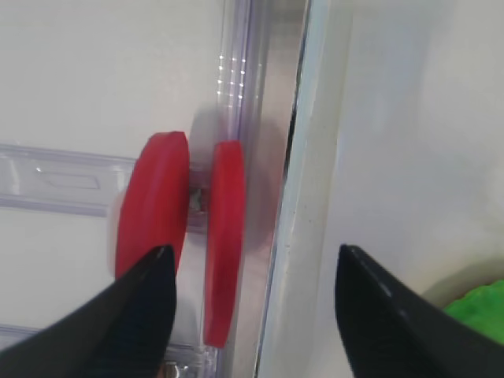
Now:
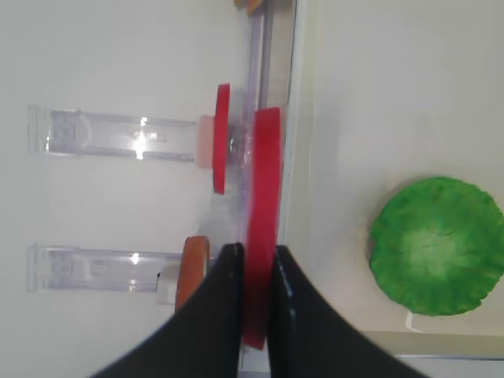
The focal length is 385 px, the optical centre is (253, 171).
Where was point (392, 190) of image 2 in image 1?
[451, 278]
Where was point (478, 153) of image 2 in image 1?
out of view
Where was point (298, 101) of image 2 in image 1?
[309, 137]
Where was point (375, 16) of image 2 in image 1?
out of view
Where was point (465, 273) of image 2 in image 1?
out of view
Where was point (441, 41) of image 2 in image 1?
out of view
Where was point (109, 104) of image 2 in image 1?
[8, 131]
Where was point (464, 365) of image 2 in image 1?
out of view
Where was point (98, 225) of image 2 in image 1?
[13, 296]
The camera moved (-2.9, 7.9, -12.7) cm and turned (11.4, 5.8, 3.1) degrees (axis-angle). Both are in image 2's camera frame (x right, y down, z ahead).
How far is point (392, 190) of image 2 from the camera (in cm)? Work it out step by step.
Same point in image 1: (451, 278)
Lens distortion: small
With the camera's turn undone = (451, 278) rotated by (-11.4, -5.8, -3.1) degrees = (424, 348)
Shift in y = 348 - 190 = 158 px
Pixels from centre = 348 - 171 = 177 px
Depth = (focal length * move down - pixels from centre * move ahead) / shift = (385 * 7.9 - 177 * (-12.7)) / 158 = (3041.5 - (-2247.9)) / 158 = 5289.4 / 158 = 33.5 cm
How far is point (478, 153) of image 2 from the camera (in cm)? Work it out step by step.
Same point in image 1: out of view, so can't triangulate
Estimated depth: about 33.6 cm
